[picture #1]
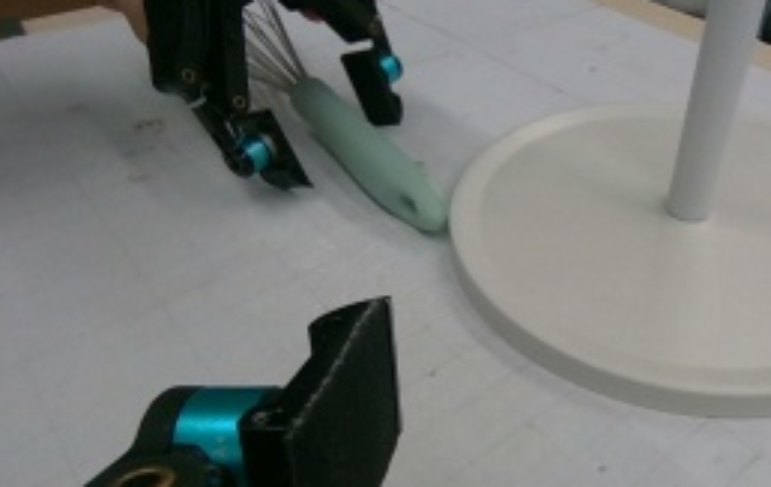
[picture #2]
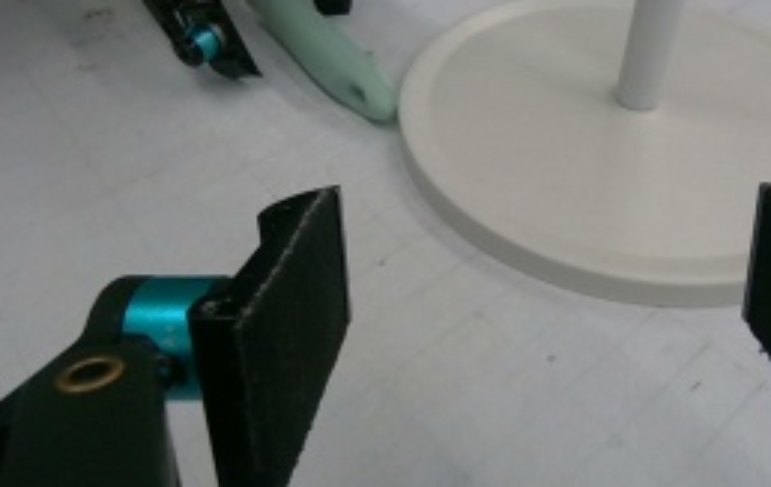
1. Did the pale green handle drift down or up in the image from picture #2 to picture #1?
down
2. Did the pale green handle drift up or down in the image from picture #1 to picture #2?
up
